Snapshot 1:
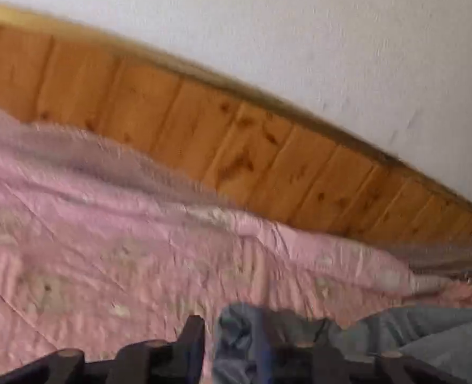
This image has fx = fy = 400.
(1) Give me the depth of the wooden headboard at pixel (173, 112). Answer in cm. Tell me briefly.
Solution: Somewhere near 52.0 centimetres.
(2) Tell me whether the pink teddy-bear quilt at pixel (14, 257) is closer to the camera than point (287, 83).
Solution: Yes
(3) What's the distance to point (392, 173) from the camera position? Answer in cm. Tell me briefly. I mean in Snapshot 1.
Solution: Its depth is about 65.4 centimetres.
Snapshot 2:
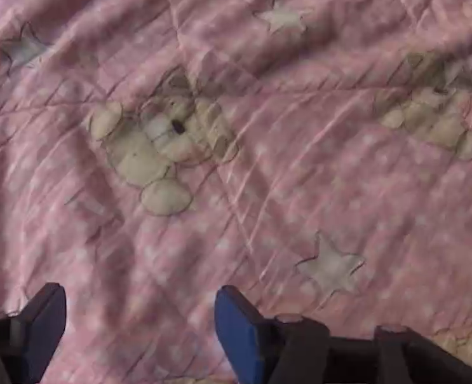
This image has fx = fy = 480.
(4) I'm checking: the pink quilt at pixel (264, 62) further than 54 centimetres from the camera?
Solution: No
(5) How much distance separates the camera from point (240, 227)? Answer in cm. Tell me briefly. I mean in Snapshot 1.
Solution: Somewhere near 61.4 centimetres.
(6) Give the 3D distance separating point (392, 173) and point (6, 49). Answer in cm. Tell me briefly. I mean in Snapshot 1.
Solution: They're about 61.9 centimetres apart.
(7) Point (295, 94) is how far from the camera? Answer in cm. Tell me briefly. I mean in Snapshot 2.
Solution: Approximately 22.8 centimetres.
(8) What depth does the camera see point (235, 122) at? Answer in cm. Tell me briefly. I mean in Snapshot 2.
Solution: The depth is 22.2 centimetres.
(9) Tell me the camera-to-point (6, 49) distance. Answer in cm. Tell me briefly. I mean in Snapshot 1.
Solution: About 41.5 centimetres.
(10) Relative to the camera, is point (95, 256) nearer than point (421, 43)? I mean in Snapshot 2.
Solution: Yes
